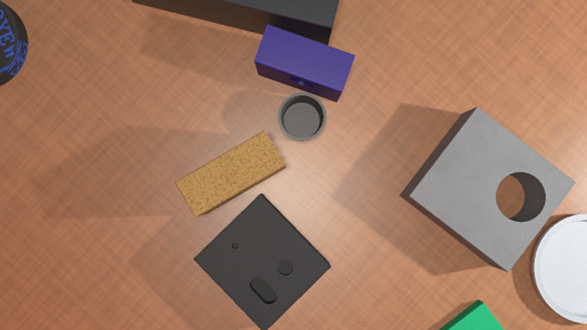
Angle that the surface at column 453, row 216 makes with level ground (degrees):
0
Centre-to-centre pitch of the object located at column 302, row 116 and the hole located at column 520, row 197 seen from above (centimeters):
16.8
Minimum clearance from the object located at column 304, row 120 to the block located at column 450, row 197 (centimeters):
7.9
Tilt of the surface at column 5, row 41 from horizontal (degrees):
0
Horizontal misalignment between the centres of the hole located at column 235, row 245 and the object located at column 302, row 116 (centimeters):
10.7
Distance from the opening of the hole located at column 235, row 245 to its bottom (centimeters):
0.6
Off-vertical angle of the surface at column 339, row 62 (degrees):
90
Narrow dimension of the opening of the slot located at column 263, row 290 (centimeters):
1.2
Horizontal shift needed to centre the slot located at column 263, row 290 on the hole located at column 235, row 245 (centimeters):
3.9
